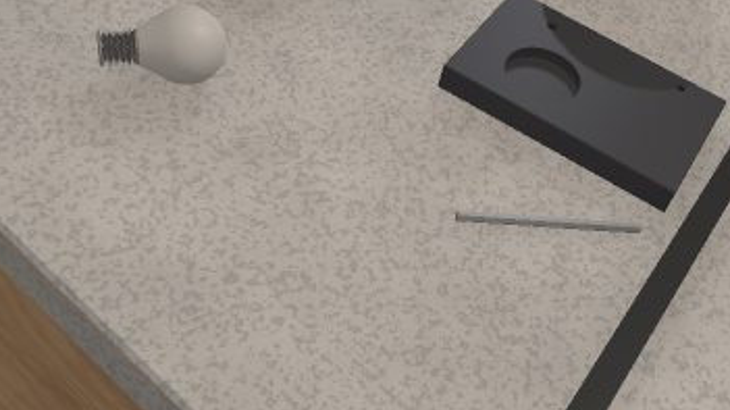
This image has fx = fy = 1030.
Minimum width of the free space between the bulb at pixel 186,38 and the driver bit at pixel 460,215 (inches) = 4.2 inches
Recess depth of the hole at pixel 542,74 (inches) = 0.2 inches
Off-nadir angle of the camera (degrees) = 40 deg
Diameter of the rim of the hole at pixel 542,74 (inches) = 1.3 inches
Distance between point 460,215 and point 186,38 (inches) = 4.8 inches
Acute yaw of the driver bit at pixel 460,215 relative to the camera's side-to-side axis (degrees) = 1 deg
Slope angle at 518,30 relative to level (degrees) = 0 deg
